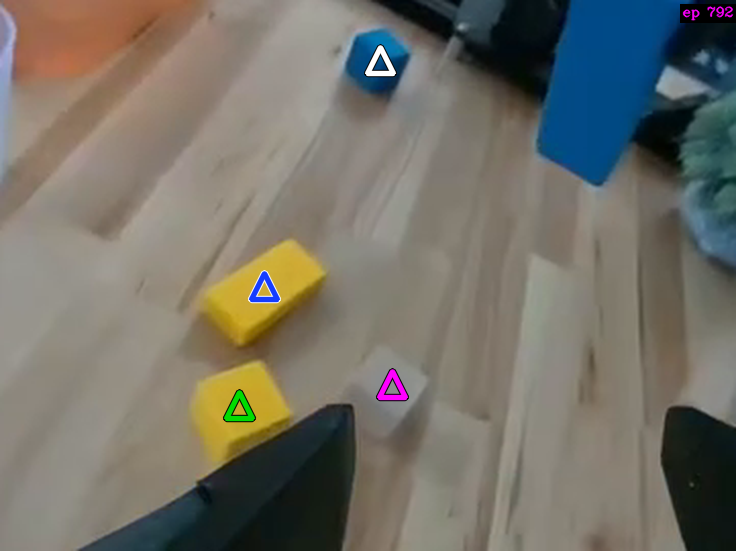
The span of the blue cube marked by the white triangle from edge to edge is 4 cm.
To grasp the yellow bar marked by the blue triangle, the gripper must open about 3 cm.
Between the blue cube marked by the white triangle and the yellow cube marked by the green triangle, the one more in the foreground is the yellow cube.
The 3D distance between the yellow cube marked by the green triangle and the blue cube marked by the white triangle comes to 29 cm.
